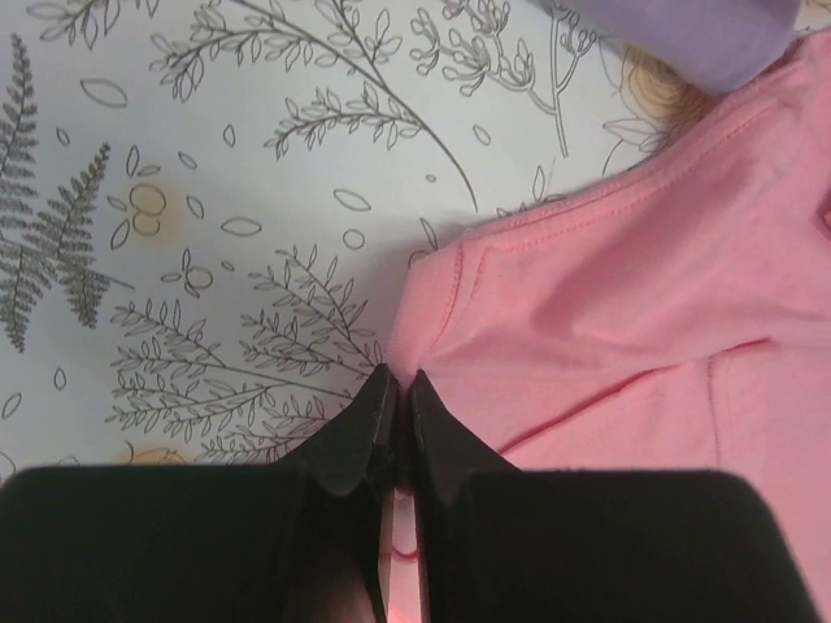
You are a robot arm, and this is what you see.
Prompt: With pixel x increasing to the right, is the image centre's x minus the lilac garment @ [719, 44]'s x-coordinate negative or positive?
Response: Negative.

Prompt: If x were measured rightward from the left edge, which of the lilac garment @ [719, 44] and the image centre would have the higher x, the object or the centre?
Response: The object.

